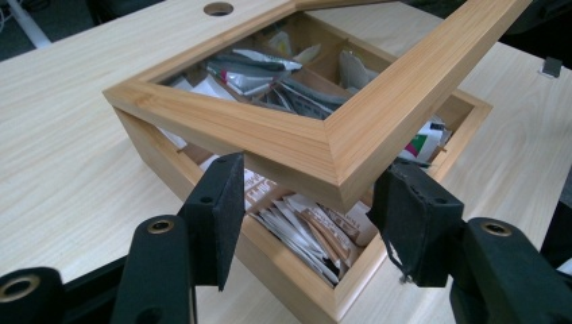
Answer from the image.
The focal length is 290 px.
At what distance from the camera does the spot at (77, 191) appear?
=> Roughly 10.6 inches.
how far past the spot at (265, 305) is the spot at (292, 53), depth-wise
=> 4.6 inches.
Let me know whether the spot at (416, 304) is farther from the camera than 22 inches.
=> no
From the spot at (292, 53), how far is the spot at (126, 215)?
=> My estimate is 9.5 inches.
